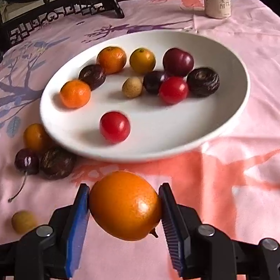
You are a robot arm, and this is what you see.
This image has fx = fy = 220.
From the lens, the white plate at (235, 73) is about 0.235m away.
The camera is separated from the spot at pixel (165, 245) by 0.155m.
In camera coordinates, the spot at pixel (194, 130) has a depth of 0.215m.
